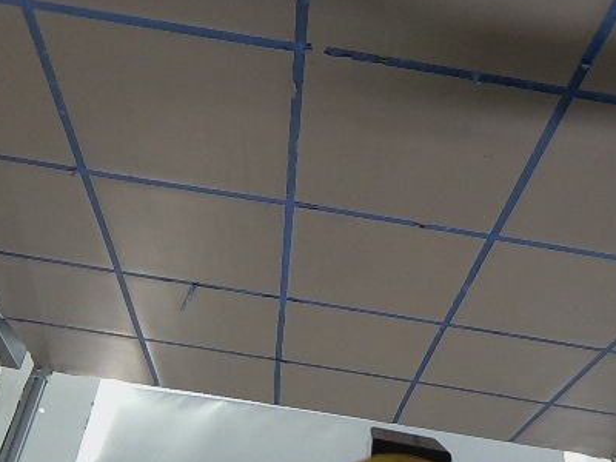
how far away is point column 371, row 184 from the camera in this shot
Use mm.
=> 776 mm
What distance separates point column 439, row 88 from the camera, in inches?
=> 25.3 in
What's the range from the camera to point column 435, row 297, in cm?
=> 96.8 cm
